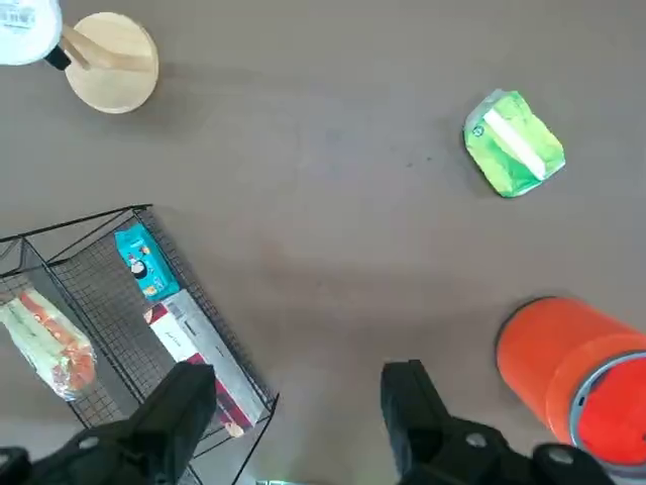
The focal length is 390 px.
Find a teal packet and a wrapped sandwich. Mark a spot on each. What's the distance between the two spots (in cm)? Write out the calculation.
Teal packet: at (141, 264), depth ≈ 61.2 cm
Wrapped sandwich: at (45, 345), depth ≈ 46.4 cm
Gap across the image ≈ 10.1 cm
Depth gap = 61.2 − 46.4 = 14.8 cm
Straight-line distance = √(gap across the image² + depth gap²) = √(10.1² + 14.8²) = 17.9 cm
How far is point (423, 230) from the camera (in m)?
0.636
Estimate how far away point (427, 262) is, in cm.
64.3
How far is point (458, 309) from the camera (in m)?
0.652
